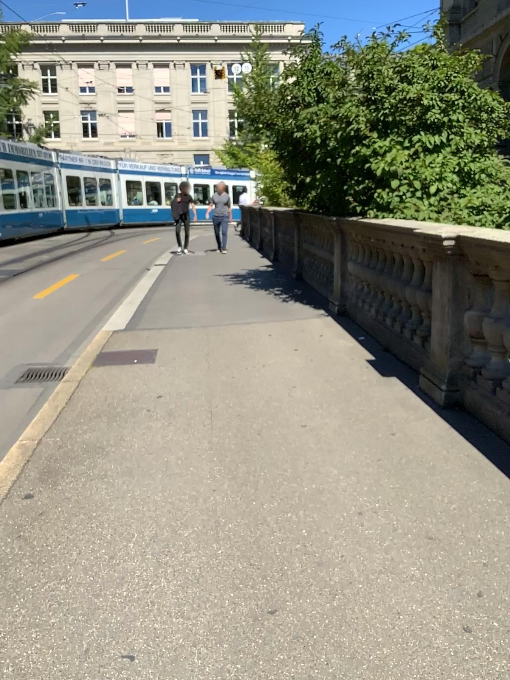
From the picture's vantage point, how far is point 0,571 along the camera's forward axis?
2.45 metres

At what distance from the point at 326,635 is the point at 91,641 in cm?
73

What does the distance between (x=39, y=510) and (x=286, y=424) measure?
58.5 inches

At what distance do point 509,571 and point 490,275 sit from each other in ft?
5.69

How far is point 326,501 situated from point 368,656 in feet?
3.21

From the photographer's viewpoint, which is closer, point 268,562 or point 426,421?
point 268,562

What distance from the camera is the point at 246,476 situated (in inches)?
125

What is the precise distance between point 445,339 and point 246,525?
1990mm

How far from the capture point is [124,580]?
236cm

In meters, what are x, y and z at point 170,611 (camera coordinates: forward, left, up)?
(2.19, 0.28, -0.90)

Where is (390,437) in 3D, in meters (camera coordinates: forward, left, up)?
(3.55, -0.73, -0.53)

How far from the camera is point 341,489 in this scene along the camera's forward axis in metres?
2.99

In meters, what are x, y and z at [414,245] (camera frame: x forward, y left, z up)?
(4.52, -1.11, 0.66)

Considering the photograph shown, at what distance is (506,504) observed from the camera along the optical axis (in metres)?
2.78

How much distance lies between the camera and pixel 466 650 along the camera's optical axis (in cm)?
195

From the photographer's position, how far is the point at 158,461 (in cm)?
340

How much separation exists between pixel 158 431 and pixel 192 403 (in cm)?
48

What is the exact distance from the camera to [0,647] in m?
2.05

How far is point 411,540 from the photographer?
8.33 ft
